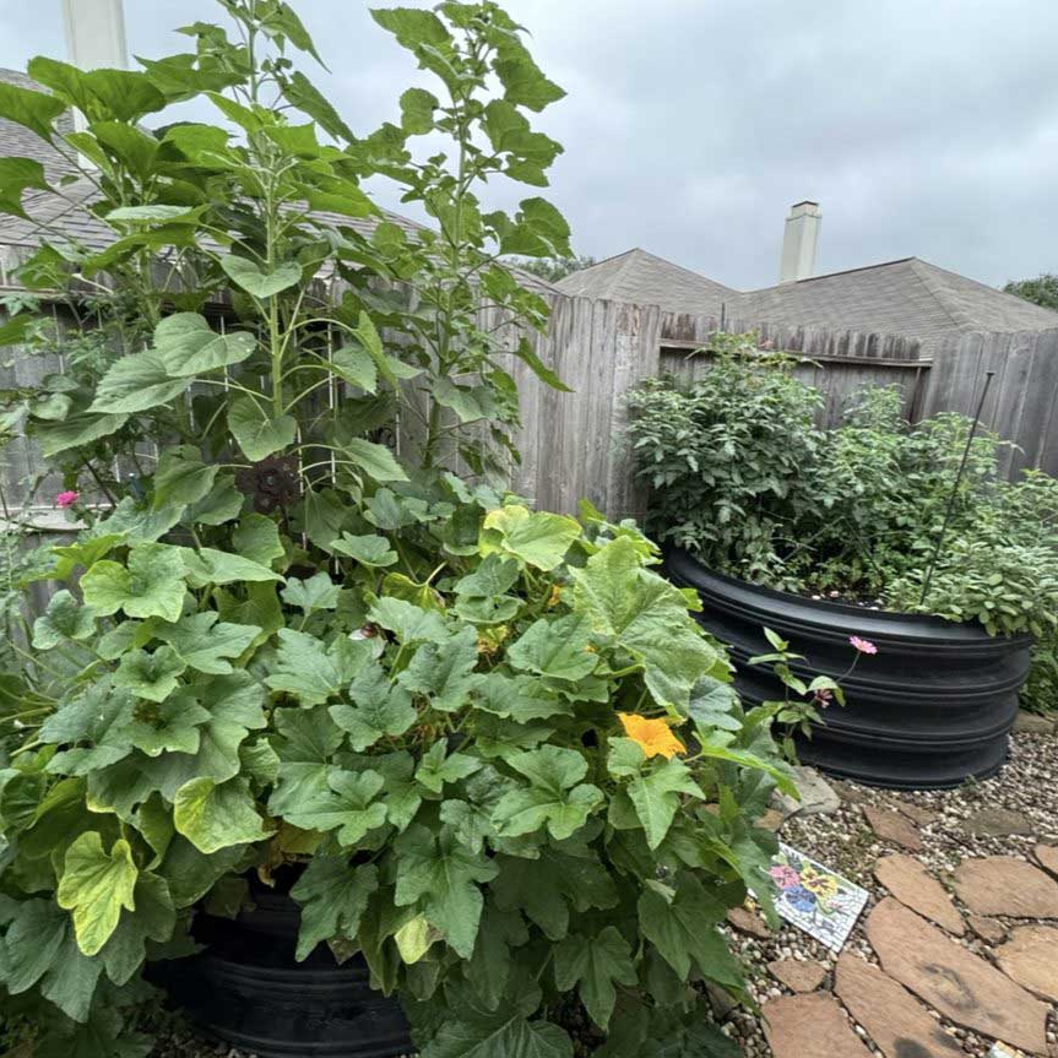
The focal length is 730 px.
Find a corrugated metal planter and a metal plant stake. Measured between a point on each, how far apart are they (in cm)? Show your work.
Corrugated metal planter: pixel (888, 692), depth ≈ 207.2 cm
Metal plant stake: pixel (956, 487), depth ≈ 235.6 cm
Offset across the image ≈ 70.8 cm
Depth offset = 235.6 - 207.2 = 28.4 cm
Straight-line distance = sqrt(offset across the image^2 + depth offset^2) = sqrt(70.8^2 + 28.4^2) = 76.3 cm
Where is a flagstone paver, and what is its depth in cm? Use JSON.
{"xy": [1020, 893], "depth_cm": 175.7}
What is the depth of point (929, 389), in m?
3.325
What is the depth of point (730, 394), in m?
2.611
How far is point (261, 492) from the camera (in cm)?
160.3
